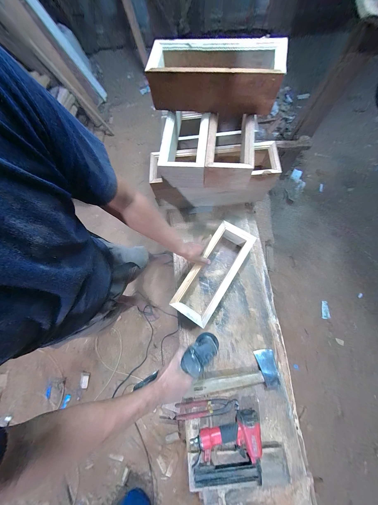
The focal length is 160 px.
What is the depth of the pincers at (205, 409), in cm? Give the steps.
Opposite edges: (175, 414), (238, 404)
Real span ≈ 22.4 cm
Span in pixels = √((238 − 175)² + (414 − 404)²) = 64 px
Depth = focal length × real span ÷ span in pixels = 160 × 22.4 ÷ 64 = 56.0 cm
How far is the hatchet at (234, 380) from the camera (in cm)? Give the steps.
Opposite edges: (192, 385), (279, 376)
Real span ≈ 31.5 cm
Span in pixels = √((279 − 192)² + (385 − 376)²) = 87 px
Depth = focal length × real span ÷ span in pixels = 160 × 31.5 ÷ 87 = 57.9 cm
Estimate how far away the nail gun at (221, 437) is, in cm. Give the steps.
Opposite edges: (238, 409), (237, 483)
Real span ≈ 23.6 cm
Span in pixels = √((238 − 237)² + (483 − 409)²) = 74 px
Depth = focal length × real span ÷ span in pixels = 160 × 23.6 ÷ 74 = 51.0 cm
